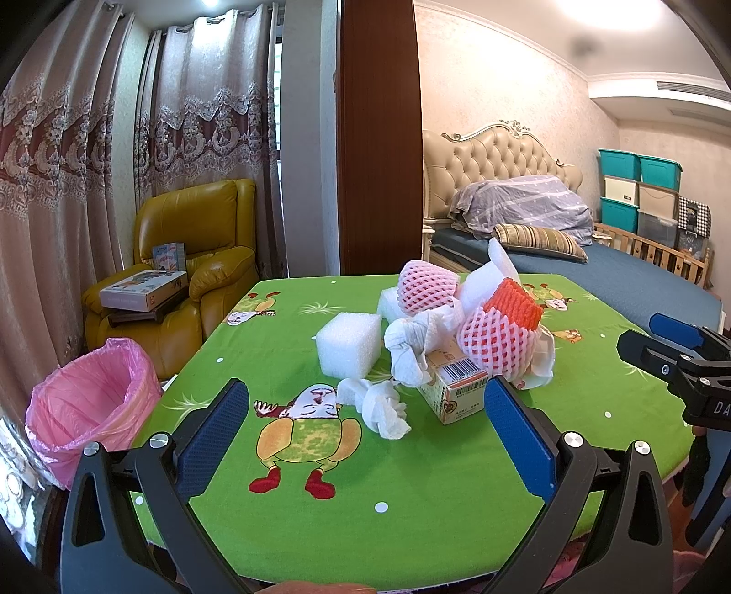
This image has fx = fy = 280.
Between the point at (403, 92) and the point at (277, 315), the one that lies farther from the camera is the point at (403, 92).
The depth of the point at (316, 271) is 69 inches.
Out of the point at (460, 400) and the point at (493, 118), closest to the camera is the point at (460, 400).
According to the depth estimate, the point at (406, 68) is 27 inches from the camera.
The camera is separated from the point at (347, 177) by 32 inches.
